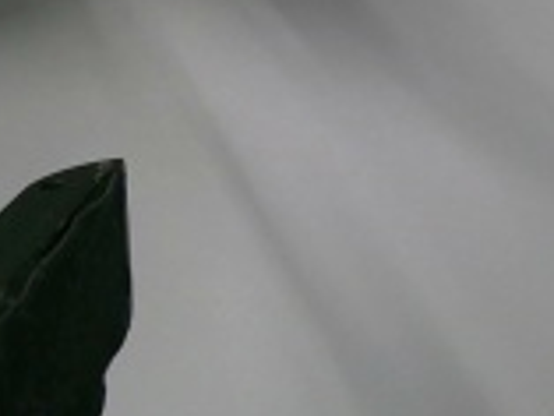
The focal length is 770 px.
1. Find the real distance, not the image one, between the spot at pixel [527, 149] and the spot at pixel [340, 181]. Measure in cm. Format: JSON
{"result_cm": 6.4}
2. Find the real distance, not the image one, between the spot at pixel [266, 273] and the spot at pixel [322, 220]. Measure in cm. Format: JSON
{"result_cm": 2.6}
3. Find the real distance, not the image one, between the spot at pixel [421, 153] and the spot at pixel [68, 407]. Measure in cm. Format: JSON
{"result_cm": 19.9}
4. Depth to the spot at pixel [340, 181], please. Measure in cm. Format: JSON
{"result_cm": 26.3}
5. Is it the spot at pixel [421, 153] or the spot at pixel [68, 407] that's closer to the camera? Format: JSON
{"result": "spot at pixel [68, 407]"}
